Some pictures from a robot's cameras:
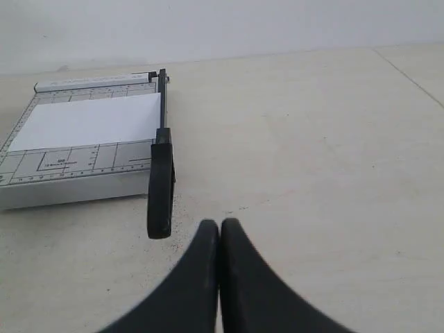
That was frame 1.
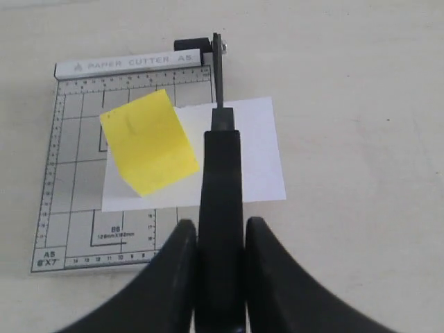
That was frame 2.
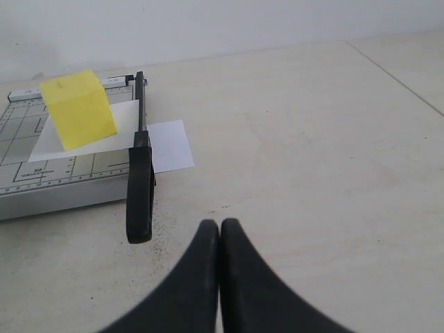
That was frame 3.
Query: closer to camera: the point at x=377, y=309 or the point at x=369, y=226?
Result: point at x=377, y=309
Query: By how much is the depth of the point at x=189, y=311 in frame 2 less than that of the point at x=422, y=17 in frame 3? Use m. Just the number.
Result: 0.602
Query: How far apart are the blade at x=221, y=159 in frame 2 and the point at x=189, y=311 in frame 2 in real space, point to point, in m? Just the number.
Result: 0.067
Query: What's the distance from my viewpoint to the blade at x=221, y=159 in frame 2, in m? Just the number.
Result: 0.127
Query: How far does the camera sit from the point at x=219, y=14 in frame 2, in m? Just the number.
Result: 0.432
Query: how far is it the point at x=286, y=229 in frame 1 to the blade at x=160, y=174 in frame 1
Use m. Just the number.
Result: 0.130
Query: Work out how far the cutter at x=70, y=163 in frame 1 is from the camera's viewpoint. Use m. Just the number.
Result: 0.357
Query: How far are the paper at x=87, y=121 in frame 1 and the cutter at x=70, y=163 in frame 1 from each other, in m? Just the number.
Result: 0.082
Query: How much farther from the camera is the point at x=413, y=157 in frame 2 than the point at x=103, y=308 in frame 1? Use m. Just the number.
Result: 0.065
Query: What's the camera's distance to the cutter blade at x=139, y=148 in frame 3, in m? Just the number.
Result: 0.320
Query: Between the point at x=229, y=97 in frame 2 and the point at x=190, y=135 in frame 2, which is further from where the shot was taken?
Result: point at x=229, y=97 in frame 2
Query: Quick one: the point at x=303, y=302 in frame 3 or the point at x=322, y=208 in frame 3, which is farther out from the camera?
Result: point at x=322, y=208 in frame 3
